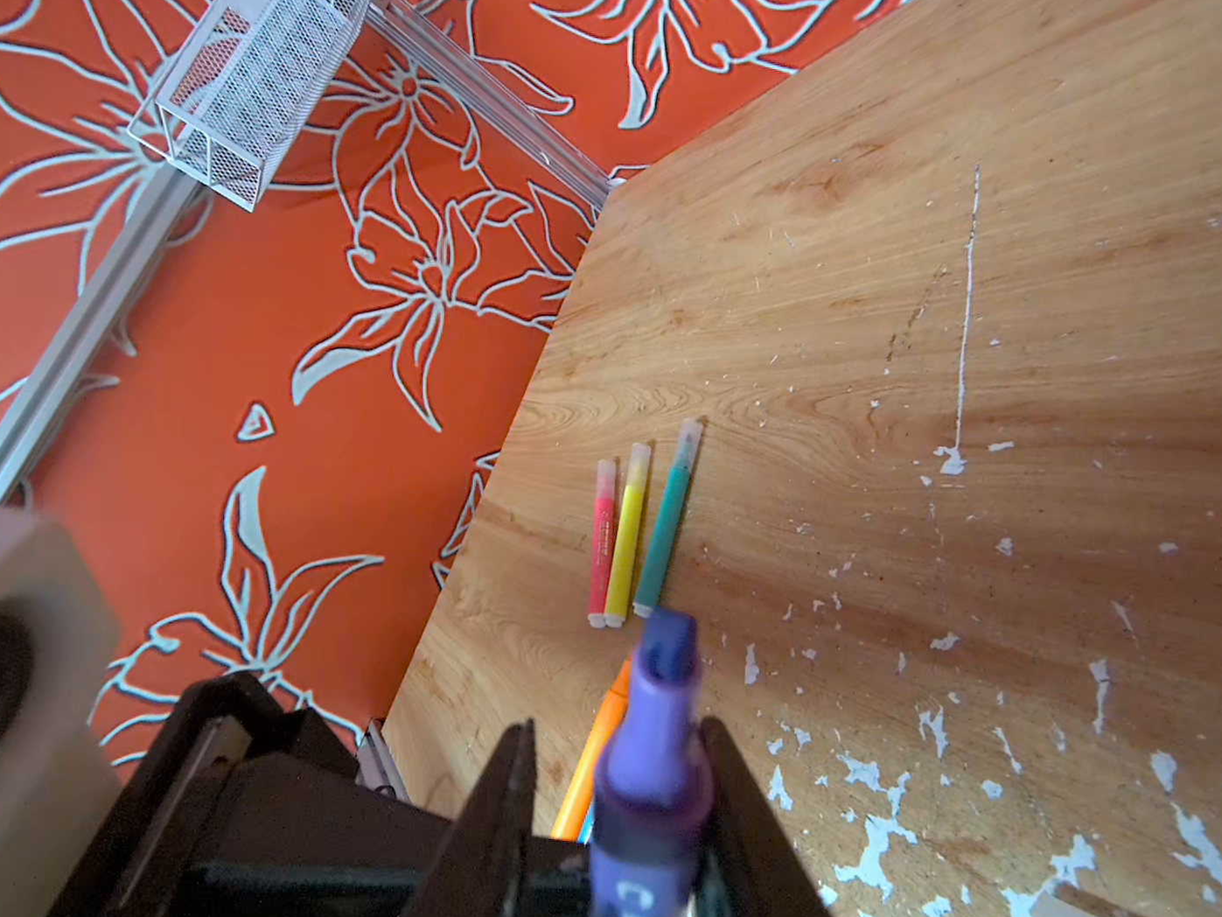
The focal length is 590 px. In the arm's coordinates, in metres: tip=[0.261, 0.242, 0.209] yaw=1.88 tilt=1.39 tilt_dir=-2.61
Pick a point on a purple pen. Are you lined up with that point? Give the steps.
Purple pen: pixel (652, 771)
Spot straight below the gripper: (1102, 899)
Offset right in the image ~ 0.022 m (measured parallel to the ground, though from here the point appears left of the landing spot)
Offset up in the image ~ -0.010 m (measured parallel to the ground, though from here the point appears above the landing spot)
Image right, in the arm's axes = (cos(yaw), sin(yaw)) = (cos(1.88), sin(1.88)) = (-0.304, 0.953)
Image up, in the arm's axes = (-sin(yaw), cos(yaw)) = (-0.953, -0.304)
Move = offset right * image right + offset up * image up = 0.022 * (-0.304, 0.953) + (-0.010) * (-0.953, -0.304) = (0.003, 0.024) m
Target = tip + move = (0.261, 0.242) + (0.003, 0.024) = (0.264, 0.266) m
Distance to move = sqrt(0.003**2 + 0.024**2) = 0.024 m
Lined up (within 0.02 m)? 0.024 >= 0.02, so no
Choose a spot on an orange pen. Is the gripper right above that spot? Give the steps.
Orange pen: pixel (571, 822)
Spot straight below the gripper: (1102, 899)
Offset right in the image ~ -0.257 m
Offset up in the image ~ 0.067 m
Image right, in the arm's axes = (cos(yaw), sin(yaw)) = (cos(1.88), sin(1.88)) = (-0.304, 0.953)
Image up, in the arm's axes = (-sin(yaw), cos(yaw)) = (-0.953, -0.304)
Move = offset right * image right + offset up * image up = -0.257 * (-0.304, 0.953) + 0.067 * (-0.953, -0.304) = (0.014, -0.265) m
Target = tip + move = (0.261, 0.242) + (0.014, -0.265) = (0.275, -0.023) m
Distance to move = sqrt(0.014**2 + (-0.265)**2) = 0.265 m
Lined up (within 0.02 m)? 0.265 >= 0.02, so no
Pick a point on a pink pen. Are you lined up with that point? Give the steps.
Pink pen: pixel (606, 465)
Spot straight below the gripper: (1102, 899)
Offset right in the image ~ -0.215 m
Offset up in the image ~ 0.307 m
Image right, in the arm's axes = (cos(yaw), sin(yaw)) = (cos(1.88), sin(1.88)) = (-0.304, 0.953)
Image up, in the arm's axes = (-sin(yaw), cos(yaw)) = (-0.953, -0.304)
Move = offset right * image right + offset up * image up = -0.215 * (-0.304, 0.953) + 0.307 * (-0.953, -0.304) = (-0.227, -0.298) m
Target = tip + move = (0.261, 0.242) + (-0.227, -0.298) = (0.034, -0.056) m
Distance to move = sqrt((-0.227)**2 + (-0.298)**2) = 0.375 m
Lined up (within 0.02 m)? 0.375 >= 0.02, so no
